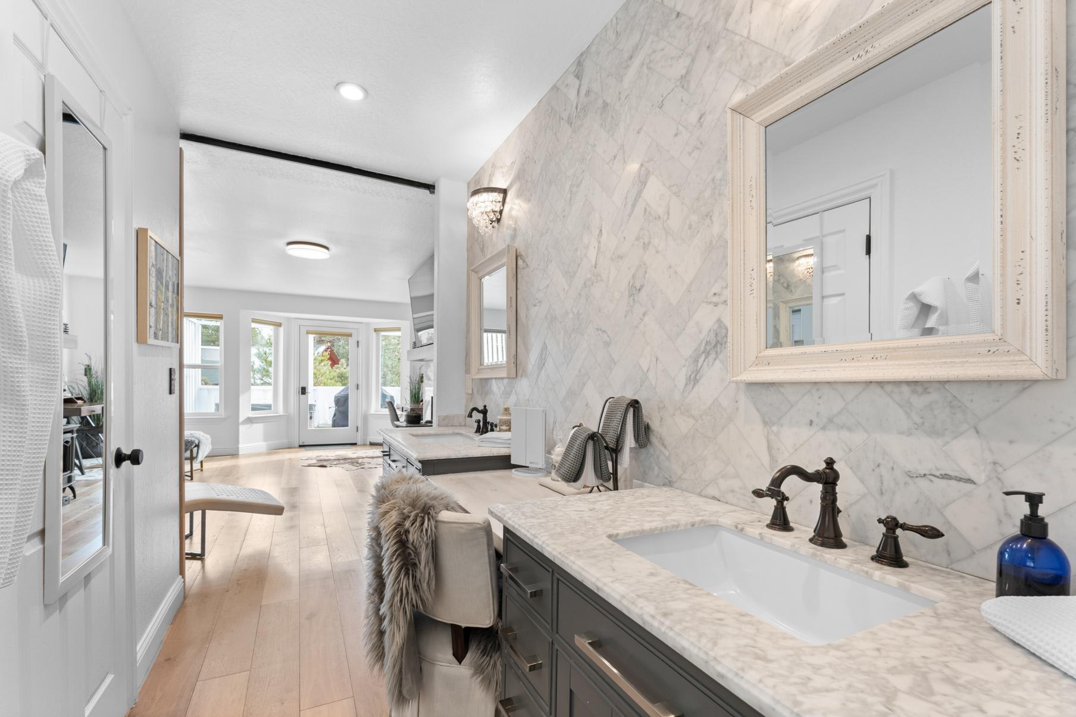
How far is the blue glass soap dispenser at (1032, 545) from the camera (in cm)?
68.1
